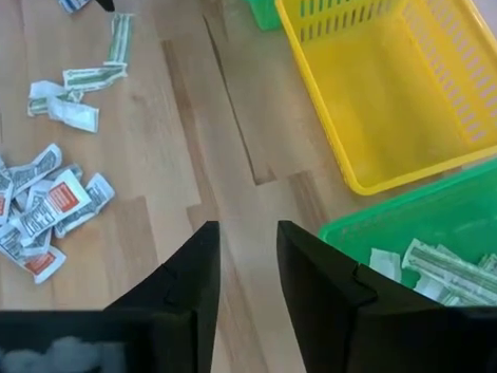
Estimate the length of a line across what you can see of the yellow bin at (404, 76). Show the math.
Physical size ≈ 11.4 cm
Opposite edges: (312, 101), (493, 35)
Apparent size = sqrt((493 - 312)^2 + (101 - 35)^2) = 193 px
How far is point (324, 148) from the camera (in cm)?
26.5
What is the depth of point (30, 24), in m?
0.342
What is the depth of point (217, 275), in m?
0.089
